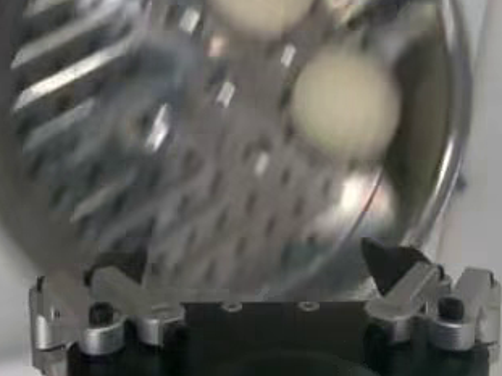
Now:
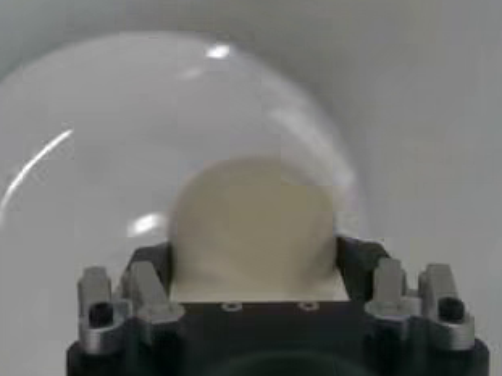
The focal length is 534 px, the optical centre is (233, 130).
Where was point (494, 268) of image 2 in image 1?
out of view
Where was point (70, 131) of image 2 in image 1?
out of view
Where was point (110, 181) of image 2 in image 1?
out of view
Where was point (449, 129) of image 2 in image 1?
out of view
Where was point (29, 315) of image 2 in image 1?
out of view
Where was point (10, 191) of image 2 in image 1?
out of view
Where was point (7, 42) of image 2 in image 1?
out of view
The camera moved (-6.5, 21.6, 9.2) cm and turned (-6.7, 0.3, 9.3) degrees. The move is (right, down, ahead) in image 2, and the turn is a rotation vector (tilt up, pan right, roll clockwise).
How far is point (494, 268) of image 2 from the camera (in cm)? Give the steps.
In image 1: out of view, so can't triangulate
Depth by eye: about 46.8 cm
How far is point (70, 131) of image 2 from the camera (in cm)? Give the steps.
In image 1: out of view, so can't triangulate
Depth by eye: about 35.2 cm
